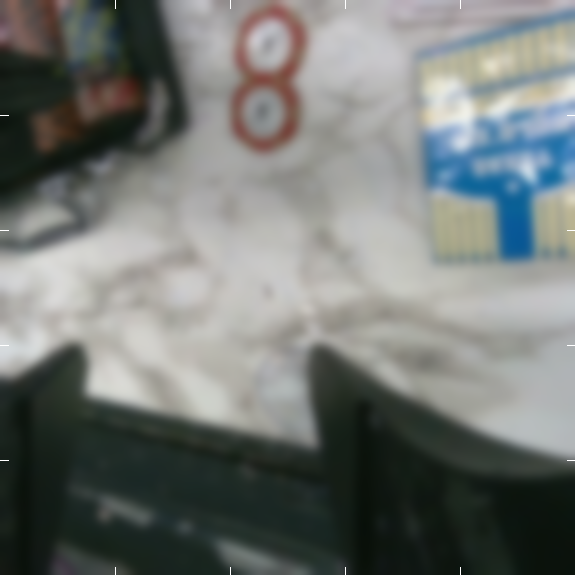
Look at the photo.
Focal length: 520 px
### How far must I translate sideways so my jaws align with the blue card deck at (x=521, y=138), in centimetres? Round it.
right: 12

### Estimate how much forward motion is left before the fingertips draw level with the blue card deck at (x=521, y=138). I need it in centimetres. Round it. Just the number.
9

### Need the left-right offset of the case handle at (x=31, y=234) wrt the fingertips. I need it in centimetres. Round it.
left: 14

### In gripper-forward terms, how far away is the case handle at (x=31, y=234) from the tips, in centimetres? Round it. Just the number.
21

